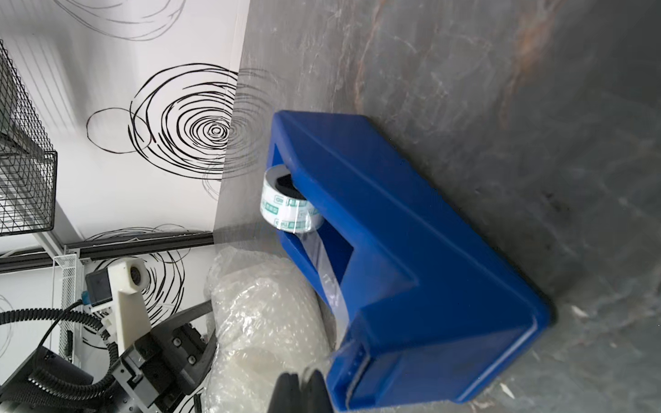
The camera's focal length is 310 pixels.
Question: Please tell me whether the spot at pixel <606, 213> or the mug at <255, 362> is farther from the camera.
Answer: mug at <255, 362>

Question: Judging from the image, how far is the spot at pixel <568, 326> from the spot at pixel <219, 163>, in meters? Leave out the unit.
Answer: 0.719

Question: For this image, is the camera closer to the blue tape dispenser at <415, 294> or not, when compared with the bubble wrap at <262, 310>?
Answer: Yes.

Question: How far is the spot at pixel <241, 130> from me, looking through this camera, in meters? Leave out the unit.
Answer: 0.513

